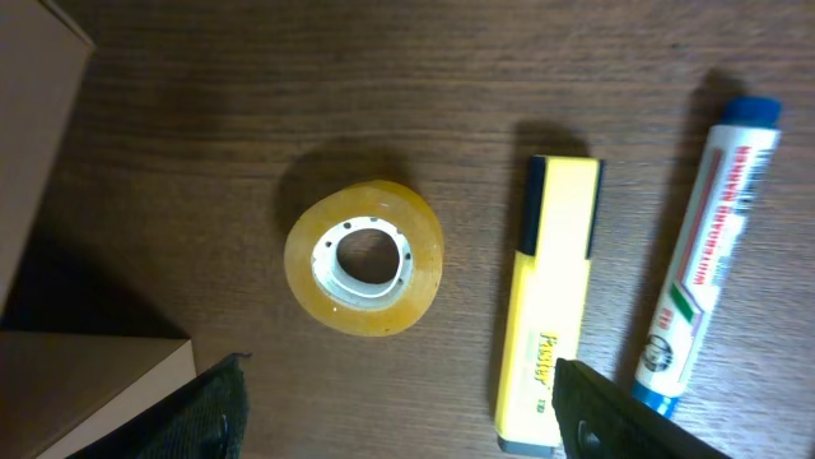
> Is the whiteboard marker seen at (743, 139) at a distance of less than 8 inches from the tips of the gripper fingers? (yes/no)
yes
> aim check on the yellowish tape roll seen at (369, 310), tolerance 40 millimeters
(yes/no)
yes
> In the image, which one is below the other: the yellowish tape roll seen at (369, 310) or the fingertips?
The fingertips appear below the yellowish tape roll seen at (369, 310) in the image.
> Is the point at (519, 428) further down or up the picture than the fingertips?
The point at (519, 428) is further down in the picture.
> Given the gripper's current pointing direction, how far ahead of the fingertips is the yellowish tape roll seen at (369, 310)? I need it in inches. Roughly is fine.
Moving straight along its axis, the tool tip reaches the level of the yellowish tape roll seen at (369, 310) after 2 inches.
